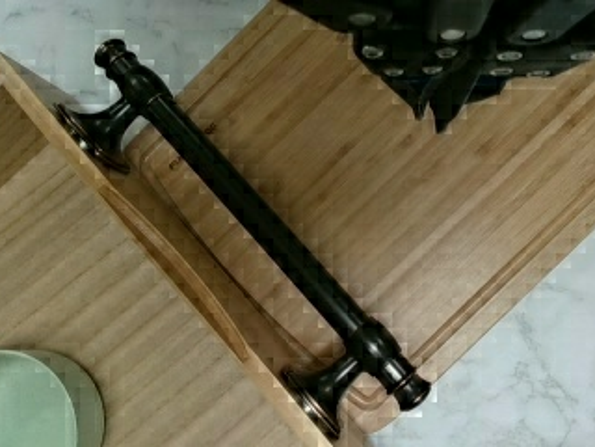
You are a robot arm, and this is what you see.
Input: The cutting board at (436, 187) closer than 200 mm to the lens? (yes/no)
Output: no
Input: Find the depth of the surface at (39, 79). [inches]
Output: 16.4
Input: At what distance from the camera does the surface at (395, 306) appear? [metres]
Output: 0.423
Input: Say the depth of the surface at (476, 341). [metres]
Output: 0.411
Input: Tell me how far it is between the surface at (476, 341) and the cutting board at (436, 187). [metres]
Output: 0.117
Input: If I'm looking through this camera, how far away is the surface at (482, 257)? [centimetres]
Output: 41.7
